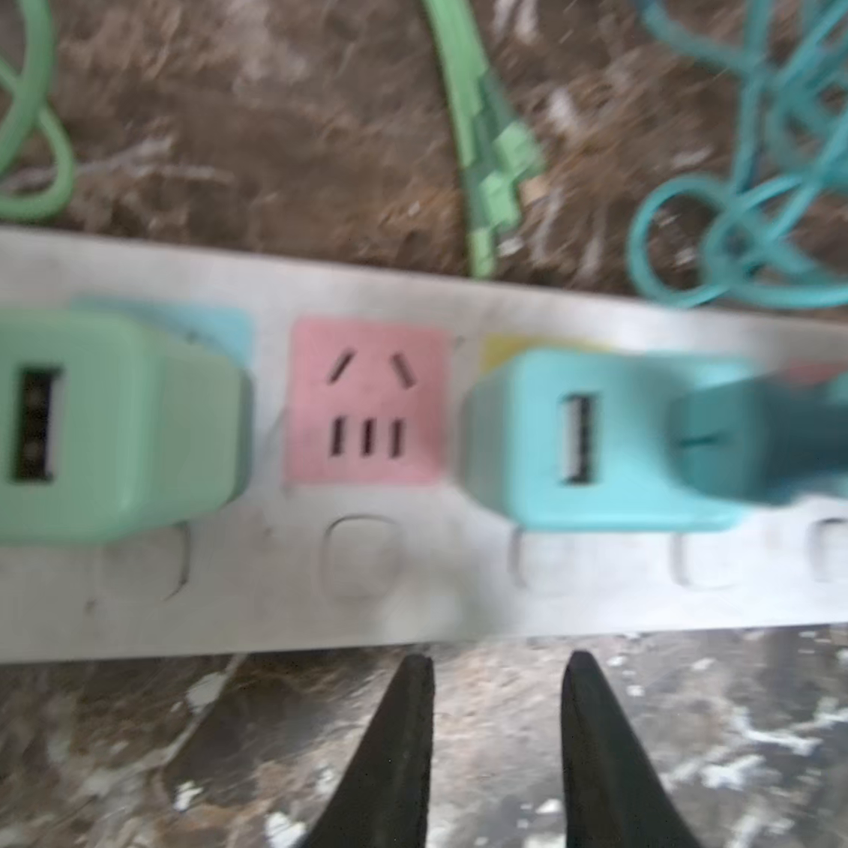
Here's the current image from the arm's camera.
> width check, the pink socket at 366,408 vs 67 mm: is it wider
nope
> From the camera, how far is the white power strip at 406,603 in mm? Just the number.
109
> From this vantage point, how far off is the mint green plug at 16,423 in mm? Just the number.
57
